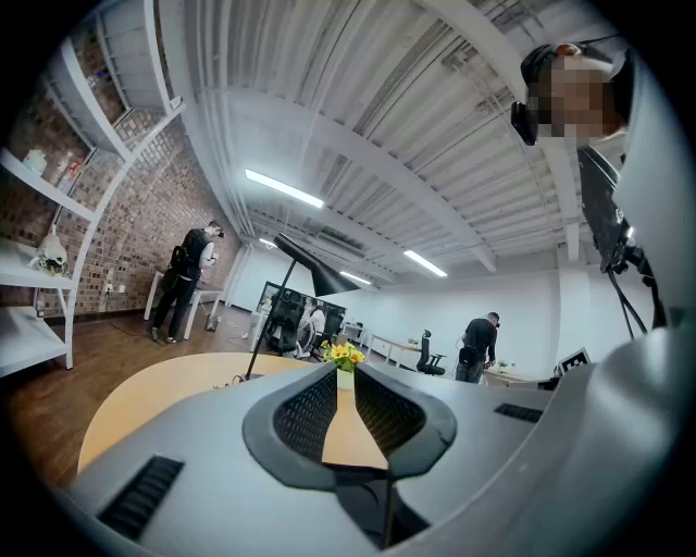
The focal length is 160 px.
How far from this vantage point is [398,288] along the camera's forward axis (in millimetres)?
5185

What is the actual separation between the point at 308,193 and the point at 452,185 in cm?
192.1

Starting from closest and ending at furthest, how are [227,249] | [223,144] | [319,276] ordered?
1. [319,276]
2. [223,144]
3. [227,249]

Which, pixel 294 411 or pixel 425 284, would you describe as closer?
pixel 294 411

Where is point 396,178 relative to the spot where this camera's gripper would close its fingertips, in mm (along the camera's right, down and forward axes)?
(580, -1243, 1677)

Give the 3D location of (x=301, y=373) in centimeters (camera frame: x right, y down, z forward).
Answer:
(-2.8, 5.8, 9.0)

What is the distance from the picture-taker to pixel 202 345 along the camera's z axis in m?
1.723

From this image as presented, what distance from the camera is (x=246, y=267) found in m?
4.891

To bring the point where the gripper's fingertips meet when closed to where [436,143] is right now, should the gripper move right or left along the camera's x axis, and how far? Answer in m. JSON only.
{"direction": "right", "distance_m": 0.967}

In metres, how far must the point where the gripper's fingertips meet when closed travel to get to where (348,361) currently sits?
0.589

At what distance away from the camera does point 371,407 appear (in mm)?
87

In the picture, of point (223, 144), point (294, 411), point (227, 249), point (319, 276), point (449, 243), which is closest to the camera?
point (294, 411)

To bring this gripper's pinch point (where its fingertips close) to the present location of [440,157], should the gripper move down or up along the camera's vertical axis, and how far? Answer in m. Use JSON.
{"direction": "up", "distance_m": 1.455}

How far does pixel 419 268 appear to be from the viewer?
4.207 metres

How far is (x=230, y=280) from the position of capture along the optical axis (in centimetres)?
467.0

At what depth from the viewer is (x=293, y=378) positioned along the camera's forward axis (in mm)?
83

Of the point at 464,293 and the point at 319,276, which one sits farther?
the point at 464,293

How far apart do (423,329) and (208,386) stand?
4.381 metres

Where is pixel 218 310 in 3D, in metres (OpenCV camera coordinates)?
(-3.381, 0.877, 3.621)

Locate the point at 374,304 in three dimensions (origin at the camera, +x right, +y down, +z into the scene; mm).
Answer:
(892, 900, 5402)

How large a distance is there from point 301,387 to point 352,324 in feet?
17.018

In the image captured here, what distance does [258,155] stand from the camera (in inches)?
80.76

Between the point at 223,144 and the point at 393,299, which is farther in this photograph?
the point at 393,299

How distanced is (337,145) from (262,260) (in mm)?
4538

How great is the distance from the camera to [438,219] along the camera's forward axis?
2186mm

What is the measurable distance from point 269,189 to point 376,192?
202.8cm

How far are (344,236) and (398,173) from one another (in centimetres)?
239.4
